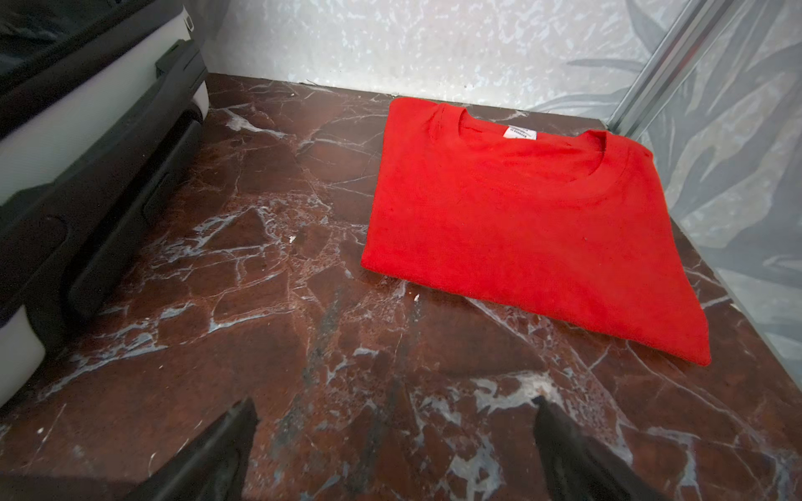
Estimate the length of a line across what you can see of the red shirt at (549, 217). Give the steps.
Actual size ≈ 24.8 cm
Opposite edges: (380, 169), (678, 255)
Size in pixels = √((678 − 380)² + (255 − 169)²) = 310 px
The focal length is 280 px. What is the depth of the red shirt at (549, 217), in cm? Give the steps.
Distance = focal length × actual size ÷ size in pixels = 280 × 24.8 ÷ 310 = 22.4 cm
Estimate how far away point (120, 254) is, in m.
0.17
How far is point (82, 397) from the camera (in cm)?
14.4
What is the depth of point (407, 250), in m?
0.20
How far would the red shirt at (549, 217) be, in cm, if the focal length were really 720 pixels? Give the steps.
Distance = focal length × actual size ÷ size in pixels = 720 × 24.8 ÷ 310 = 57.6 cm
